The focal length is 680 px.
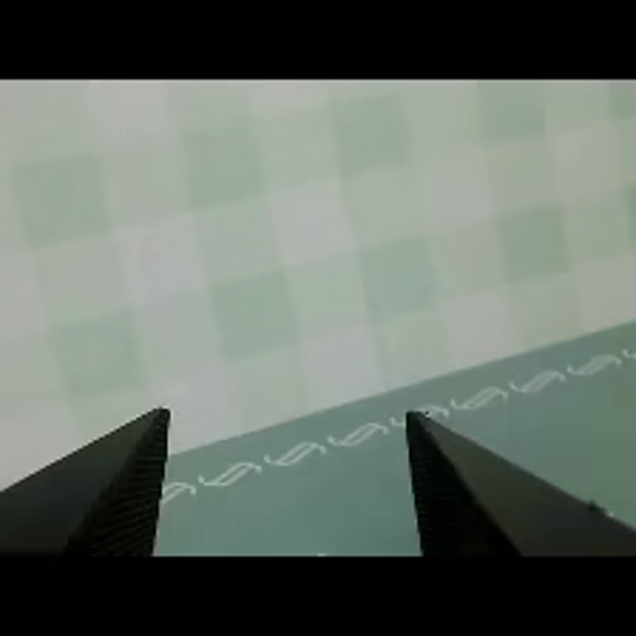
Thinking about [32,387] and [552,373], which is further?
[552,373]

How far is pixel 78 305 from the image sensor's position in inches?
12.98

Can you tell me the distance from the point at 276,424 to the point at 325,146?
14.5cm

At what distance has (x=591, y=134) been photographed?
378mm

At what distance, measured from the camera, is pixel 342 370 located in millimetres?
356

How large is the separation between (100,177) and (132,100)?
0.04m

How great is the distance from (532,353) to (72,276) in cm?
24.6

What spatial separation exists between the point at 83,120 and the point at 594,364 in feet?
0.98

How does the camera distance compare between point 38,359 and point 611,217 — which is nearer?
point 38,359

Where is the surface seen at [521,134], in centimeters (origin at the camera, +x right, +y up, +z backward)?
(12.2, 10.5, -36.9)

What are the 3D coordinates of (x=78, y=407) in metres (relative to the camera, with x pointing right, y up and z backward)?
(-0.106, -0.038, -0.332)

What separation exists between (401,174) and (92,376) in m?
0.19

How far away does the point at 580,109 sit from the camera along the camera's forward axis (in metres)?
0.38

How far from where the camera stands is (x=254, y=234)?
34.4 centimetres

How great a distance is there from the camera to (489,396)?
1.221 feet

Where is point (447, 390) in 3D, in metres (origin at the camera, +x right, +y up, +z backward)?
(0.081, -0.033, -0.368)

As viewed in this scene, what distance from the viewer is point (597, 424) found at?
38.5 centimetres

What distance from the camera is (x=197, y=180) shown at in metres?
0.34

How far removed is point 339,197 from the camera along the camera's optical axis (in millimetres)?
352

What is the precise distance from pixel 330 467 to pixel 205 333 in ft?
0.31
